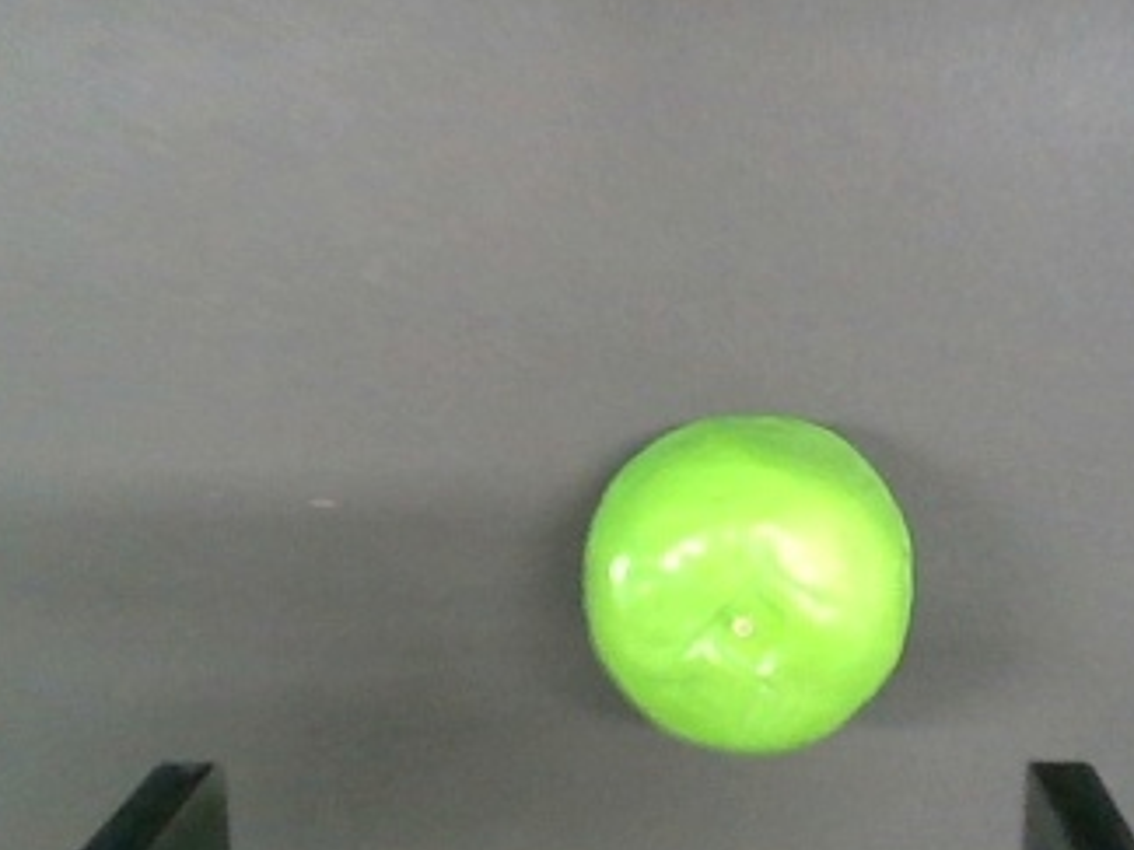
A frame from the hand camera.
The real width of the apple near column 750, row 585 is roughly 7 centimetres.
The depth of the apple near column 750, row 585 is 29 centimetres.
